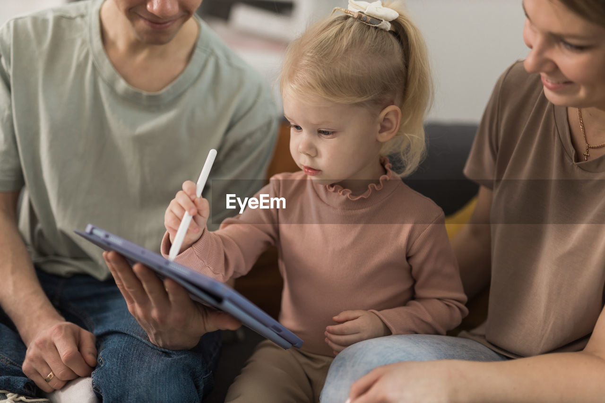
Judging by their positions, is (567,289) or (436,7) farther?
(436,7)

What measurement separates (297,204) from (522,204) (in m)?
0.41

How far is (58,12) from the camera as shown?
47.0 inches

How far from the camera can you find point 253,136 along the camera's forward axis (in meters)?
1.25

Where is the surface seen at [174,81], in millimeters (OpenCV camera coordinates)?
(-266, -250, 1169)

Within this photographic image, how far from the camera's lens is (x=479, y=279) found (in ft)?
3.90

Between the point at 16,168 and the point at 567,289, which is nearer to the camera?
the point at 567,289

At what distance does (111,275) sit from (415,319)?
25.6 inches

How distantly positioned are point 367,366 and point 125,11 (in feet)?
2.53

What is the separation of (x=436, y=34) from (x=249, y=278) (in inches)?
57.6

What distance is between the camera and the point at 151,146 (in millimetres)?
1179

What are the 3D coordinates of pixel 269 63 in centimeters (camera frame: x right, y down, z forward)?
(-15, -60, 245)

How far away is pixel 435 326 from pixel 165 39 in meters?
0.74

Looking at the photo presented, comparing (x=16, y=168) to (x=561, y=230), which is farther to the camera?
(x=16, y=168)

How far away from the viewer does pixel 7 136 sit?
44.3 inches

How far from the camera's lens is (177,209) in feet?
2.91

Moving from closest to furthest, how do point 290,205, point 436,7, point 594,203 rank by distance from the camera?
point 594,203
point 290,205
point 436,7

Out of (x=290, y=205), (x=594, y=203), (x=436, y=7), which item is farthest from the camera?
(x=436, y=7)

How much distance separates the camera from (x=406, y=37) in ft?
3.22

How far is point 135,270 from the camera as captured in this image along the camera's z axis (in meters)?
0.78

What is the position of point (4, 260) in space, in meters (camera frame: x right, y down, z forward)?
(-0.58, 0.11, 1.09)

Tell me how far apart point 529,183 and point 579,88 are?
259mm

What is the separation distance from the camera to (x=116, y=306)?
1.15m
